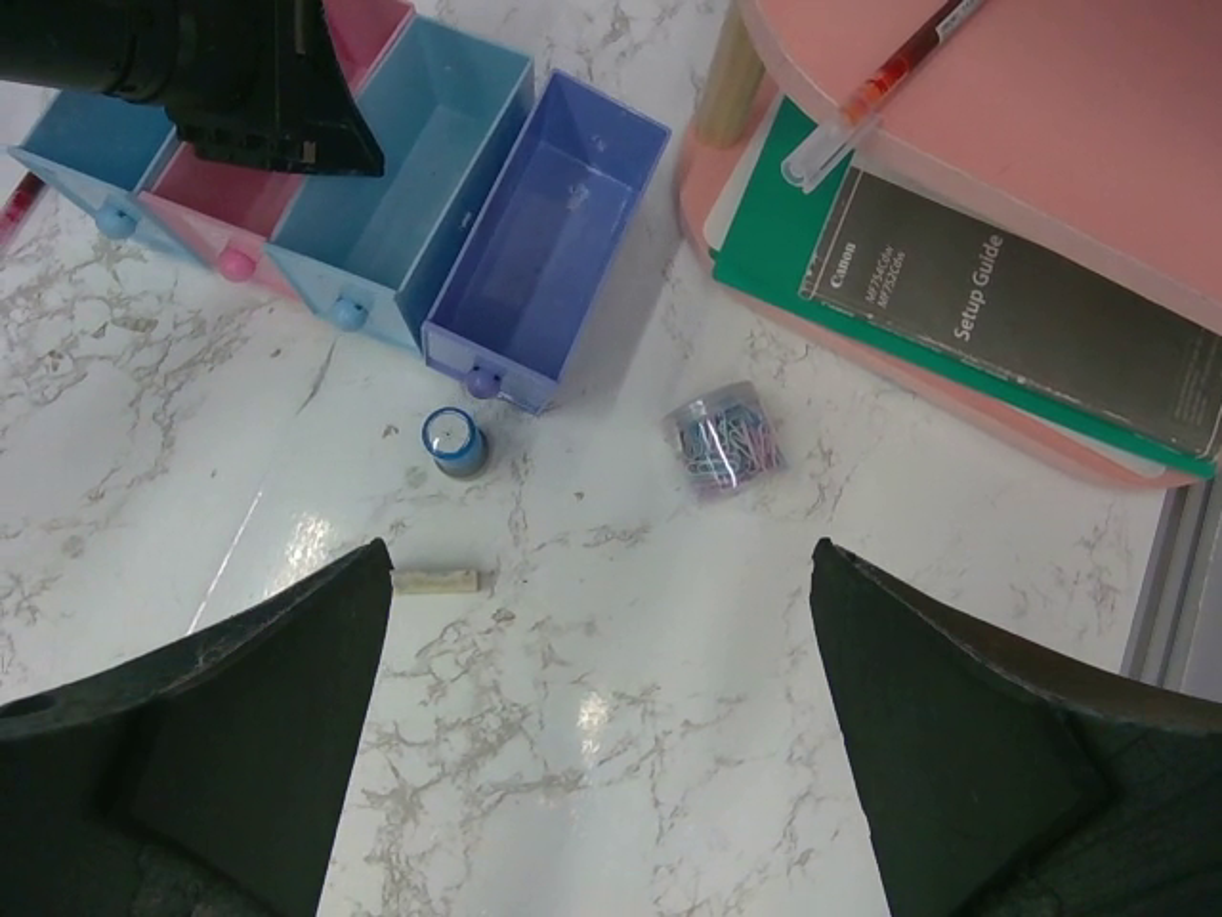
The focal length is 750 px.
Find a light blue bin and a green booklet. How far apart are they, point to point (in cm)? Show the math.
Light blue bin: pixel (363, 247), depth ≈ 45.9 cm
Green booklet: pixel (905, 276), depth ≈ 43.8 cm
Difference in the image plane ≈ 32.7 cm
Depth difference = 45.9 − 43.8 = 2.1 cm
Straight-line distance = √(difference in the image plane² + depth difference²) = √(32.7² + 2.1²) = 32.8 cm
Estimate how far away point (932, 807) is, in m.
0.09
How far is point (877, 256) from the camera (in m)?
0.44
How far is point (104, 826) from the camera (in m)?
0.07
